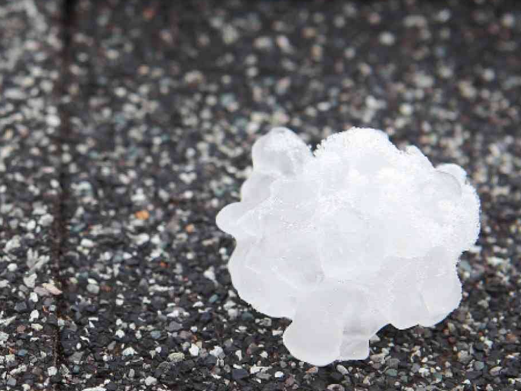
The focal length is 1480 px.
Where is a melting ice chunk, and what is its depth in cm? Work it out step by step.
Position in the image: (347, 238)
Edge pixels: (221, 229), (476, 236)
Size in the image = √((476 - 221)² + (236 - 229)²) = 255 px
Real size ≈ 4.5 cm
Depth = focal length × real size / size in the image = 1480 × 4.5 / 255 = 26.1 cm
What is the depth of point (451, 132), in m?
0.317
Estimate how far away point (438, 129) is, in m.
0.318
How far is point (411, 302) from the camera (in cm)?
26.5
